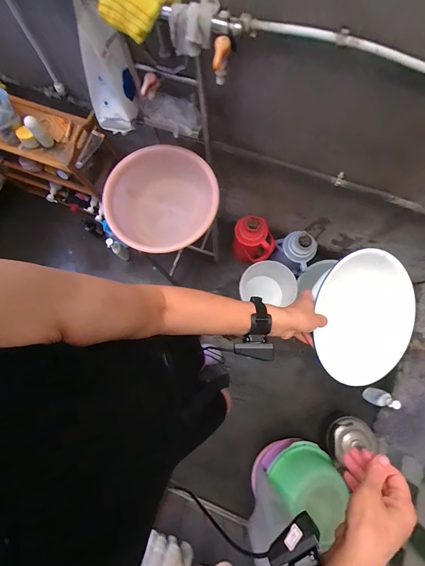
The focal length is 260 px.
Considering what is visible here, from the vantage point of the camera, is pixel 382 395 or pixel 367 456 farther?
pixel 382 395

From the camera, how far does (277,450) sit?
4.051 feet

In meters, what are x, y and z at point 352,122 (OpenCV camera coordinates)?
(0.472, -0.542, 0.888)

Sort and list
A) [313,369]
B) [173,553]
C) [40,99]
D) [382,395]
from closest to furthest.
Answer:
[173,553] < [40,99] < [382,395] < [313,369]

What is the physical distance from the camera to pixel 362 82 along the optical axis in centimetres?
77.7

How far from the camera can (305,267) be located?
4.074 feet

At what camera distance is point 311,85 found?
2.553 ft

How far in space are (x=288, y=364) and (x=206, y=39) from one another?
1.358m

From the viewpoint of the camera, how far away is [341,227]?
119.2 cm

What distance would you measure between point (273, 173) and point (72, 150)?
798mm

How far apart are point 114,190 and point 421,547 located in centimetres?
160.2

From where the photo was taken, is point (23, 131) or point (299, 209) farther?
point (299, 209)

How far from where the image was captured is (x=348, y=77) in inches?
30.19

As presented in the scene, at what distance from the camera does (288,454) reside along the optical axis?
1163mm

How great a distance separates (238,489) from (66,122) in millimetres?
1822

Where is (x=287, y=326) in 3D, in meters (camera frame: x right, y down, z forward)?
(0.130, 0.076, 0.457)

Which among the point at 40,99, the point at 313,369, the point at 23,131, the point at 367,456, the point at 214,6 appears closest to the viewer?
the point at 367,456

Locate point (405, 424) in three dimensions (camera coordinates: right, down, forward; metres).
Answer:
(0.845, 0.622, 1.150)

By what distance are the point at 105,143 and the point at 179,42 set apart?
0.556 m

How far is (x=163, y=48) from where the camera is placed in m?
0.679

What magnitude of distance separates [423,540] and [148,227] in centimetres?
143.5

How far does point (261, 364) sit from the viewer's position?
1414 millimetres

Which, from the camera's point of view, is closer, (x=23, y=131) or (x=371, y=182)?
(x=23, y=131)
